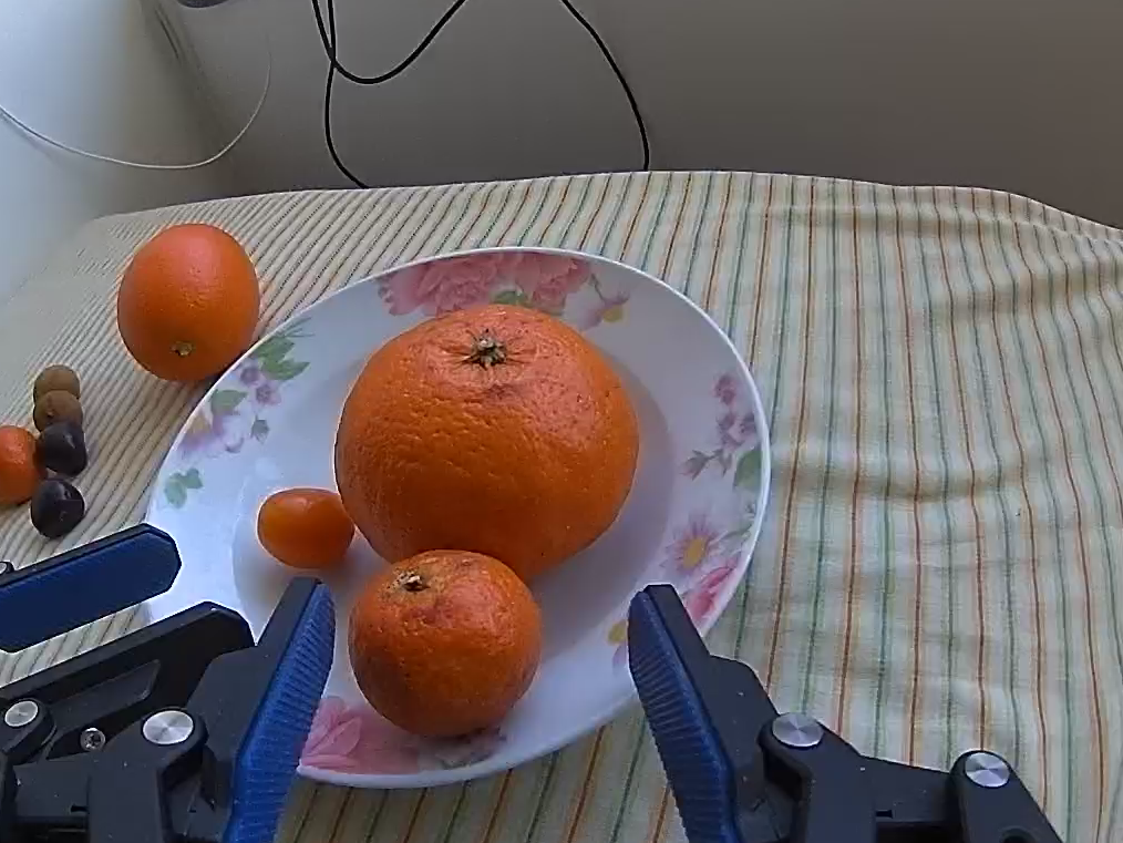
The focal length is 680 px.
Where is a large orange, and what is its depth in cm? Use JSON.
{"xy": [485, 431], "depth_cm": 14.3}
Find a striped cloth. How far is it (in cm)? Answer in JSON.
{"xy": [966, 486], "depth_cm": 15.9}
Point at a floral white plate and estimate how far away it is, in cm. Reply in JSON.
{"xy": [258, 437], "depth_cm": 21.9}
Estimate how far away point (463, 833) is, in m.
0.138
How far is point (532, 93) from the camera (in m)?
0.472
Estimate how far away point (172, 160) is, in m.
0.581
